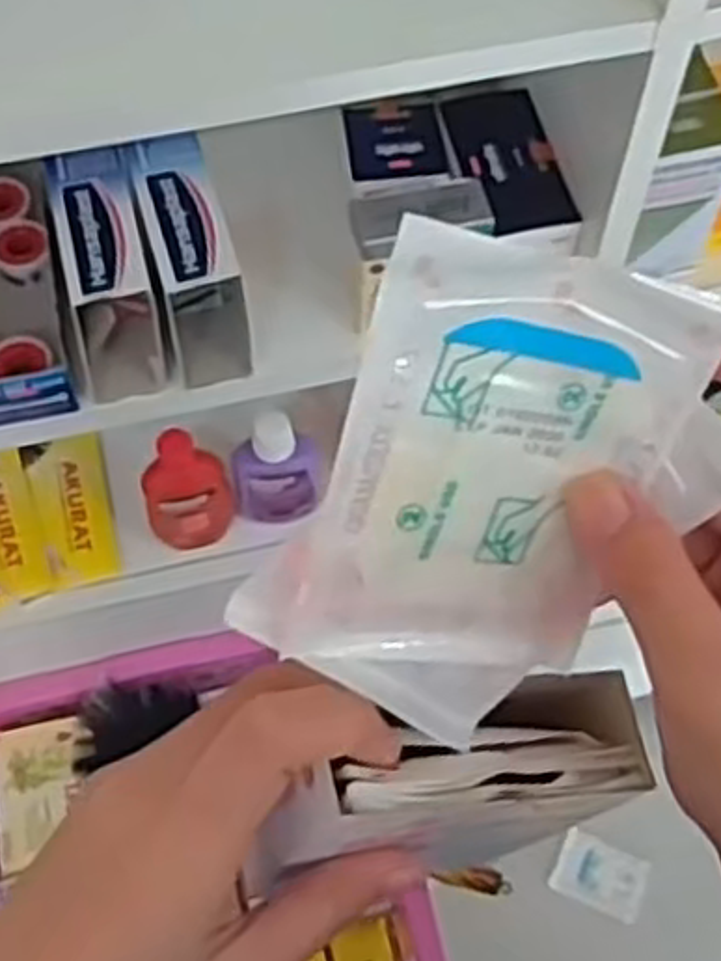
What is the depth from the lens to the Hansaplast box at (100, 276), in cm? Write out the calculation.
Edge pixels: (82, 153), (132, 398)
Actual span across the line of sight ≈ 13.3 cm
Span in the image = √((132 − 82)² + (398 − 153)²) = 250 px
Focal length ≈ 1240 px
Depth = focal length × actual span ÷ span in the image = 1240 × 13.3 ÷ 250 = 66.0 cm
